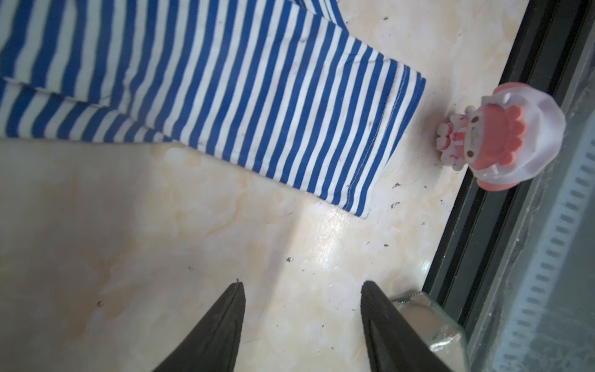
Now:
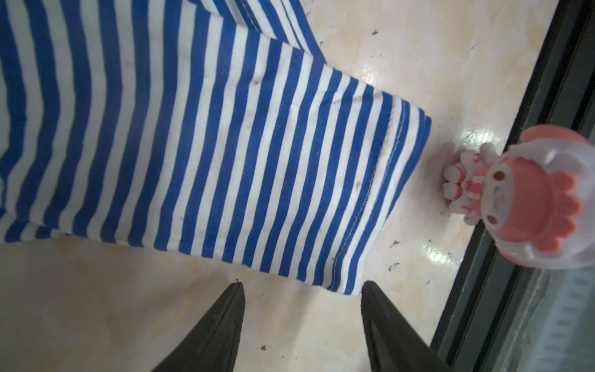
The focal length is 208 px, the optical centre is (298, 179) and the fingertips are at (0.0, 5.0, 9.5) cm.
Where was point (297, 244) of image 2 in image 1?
[322, 169]
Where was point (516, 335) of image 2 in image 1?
[499, 282]
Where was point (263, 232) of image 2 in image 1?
[298, 155]
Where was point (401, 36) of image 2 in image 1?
[405, 22]
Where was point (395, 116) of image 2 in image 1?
[399, 74]
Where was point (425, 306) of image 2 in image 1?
[421, 244]
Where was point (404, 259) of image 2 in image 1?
[404, 200]
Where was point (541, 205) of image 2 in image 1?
[501, 133]
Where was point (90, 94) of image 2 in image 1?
[193, 42]
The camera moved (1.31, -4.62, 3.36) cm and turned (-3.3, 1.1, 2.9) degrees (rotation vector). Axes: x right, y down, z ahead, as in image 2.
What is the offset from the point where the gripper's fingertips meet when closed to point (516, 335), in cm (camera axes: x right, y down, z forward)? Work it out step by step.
Same point in image 1: (499, 282)
Lens distortion: small
Corrected for the turn = (499, 282) rotated by (3.3, -1.1, -2.9) degrees = (491, 256)
Disparity in y = 256 − 335 = -79 px
Pixels from centre = 256 − 179 = 77 px
Depth = (focal length × move down − pixels from centre × move ahead) / disparity = (208 × (-4.62) − 77 × 3.36) / (-79) = (-960.96 − 258.72) / (-79) = -1219.68 / (-79) = 15.4 cm
Right of the camera ≈ 16.2 cm
Down from the camera ≈ 10.9 cm
From the fingertips = (right, down, depth) − fingertips = (16.2, 10.9, 15.4) − (0.0, 5.0, 9.5) = (16.2, 5.9, 5.9) cm
Between the fingers? no
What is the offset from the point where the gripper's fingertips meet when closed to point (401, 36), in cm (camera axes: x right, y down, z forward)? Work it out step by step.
Same point in image 1: (405, 22)
Lens distortion: small, but non-square pixels can throw off triangulation
Estimated depth ≈ 10.8 cm
Right of the camera ≈ 5.3 cm
Down from the camera ≈ -7.0 cm
From the fingertips = (right, down, depth) − fingertips = (5.3, -7.0, 10.8) − (0.0, 5.0, 9.5) = (5.3, -12.0, 1.3) cm
Between the fingers? no
